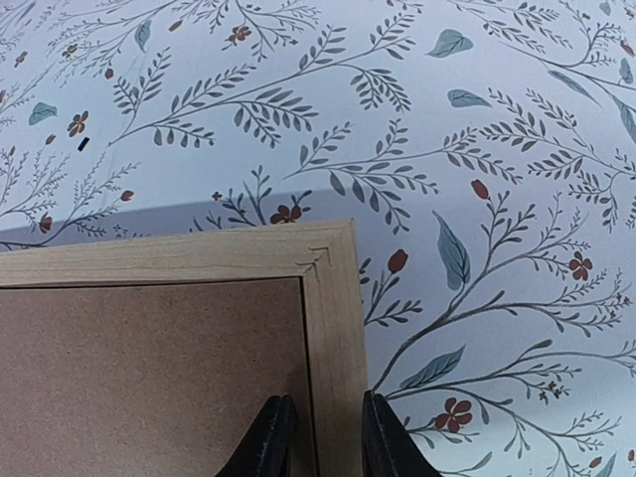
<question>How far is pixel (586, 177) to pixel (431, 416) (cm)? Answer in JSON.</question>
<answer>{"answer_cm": 14.0}</answer>
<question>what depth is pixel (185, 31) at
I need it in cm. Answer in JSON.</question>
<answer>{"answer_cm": 16.4}</answer>
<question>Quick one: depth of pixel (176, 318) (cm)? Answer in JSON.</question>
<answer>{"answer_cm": 10.8}</answer>
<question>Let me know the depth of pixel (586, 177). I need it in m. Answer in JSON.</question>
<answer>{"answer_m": 0.136}</answer>
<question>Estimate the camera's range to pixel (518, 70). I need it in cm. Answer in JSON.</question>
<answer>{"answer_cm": 15.1}</answer>
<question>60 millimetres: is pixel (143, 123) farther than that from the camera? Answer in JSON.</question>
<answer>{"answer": true}</answer>
